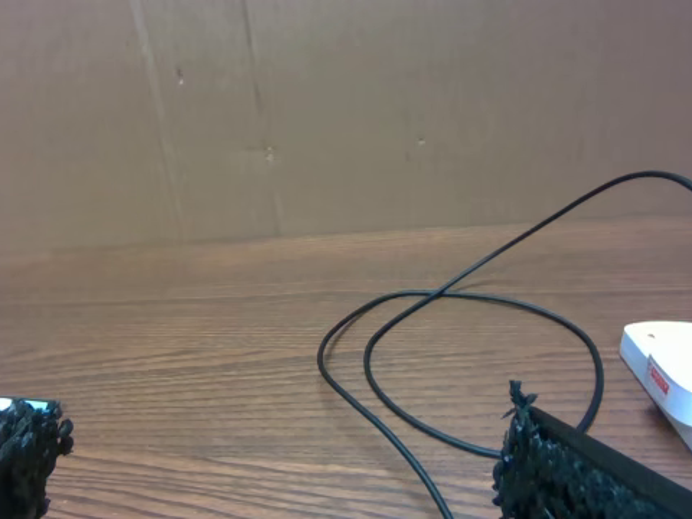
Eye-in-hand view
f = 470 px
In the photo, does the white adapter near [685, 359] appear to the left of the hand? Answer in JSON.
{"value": false}
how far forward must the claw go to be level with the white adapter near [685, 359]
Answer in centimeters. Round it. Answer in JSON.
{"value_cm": 15}
